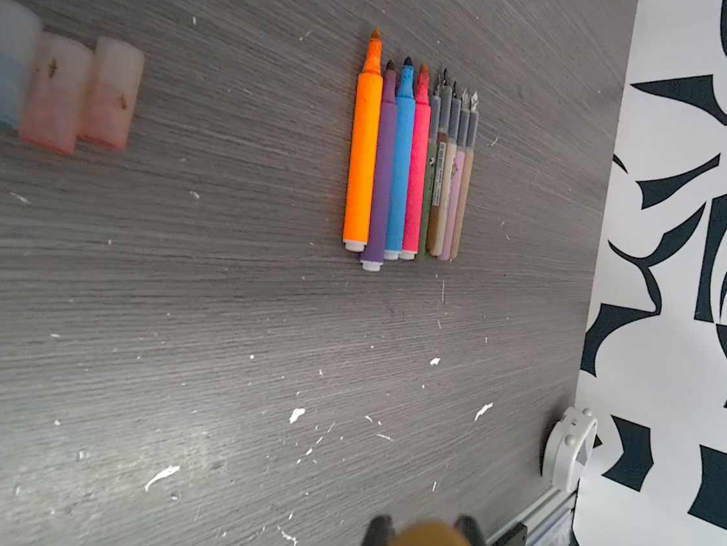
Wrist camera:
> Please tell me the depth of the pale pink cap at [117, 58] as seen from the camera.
16.4 cm.
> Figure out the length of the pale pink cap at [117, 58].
3.8 cm.
